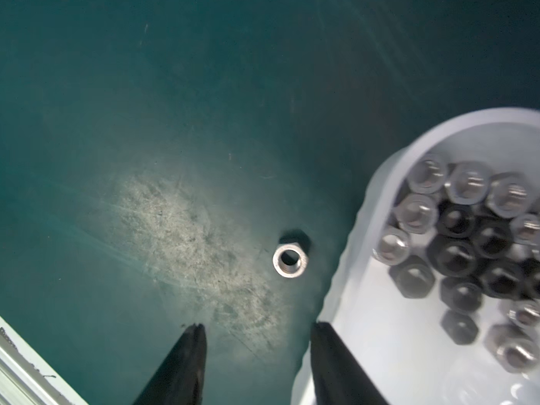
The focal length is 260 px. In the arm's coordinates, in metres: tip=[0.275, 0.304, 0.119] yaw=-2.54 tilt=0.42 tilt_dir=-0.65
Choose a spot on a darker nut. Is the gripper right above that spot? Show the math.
Darker nut: at (412, 276)
Going straight down, the gripper lands at: (270, 265)
Offset right in the image ≈ 0.098 m
Offset up in the image ≈ 0.000 m
Image right, in the arm's axes = (cos(yaw), sin(yaw)) = (cos(-2.54), sin(-2.54)) = (-0.824, -0.566)
Image up, in the arm's axes = (-sin(yaw), cos(yaw)) = (0.566, -0.824)
Move = offset right * image right + offset up * image up = 0.098 * (-0.824, -0.566) + 0.000 * (0.566, -0.824) = (-0.081, -0.055) m
New position = tip + move = (0.275, 0.304) + (-0.081, -0.055) = (0.194, 0.249) m
Length of the move = sqrt((-0.081)^2 + (-0.055)^2) = 0.098 m
Lined up (within 0.02 m)? 0.098 >= 0.02, so no
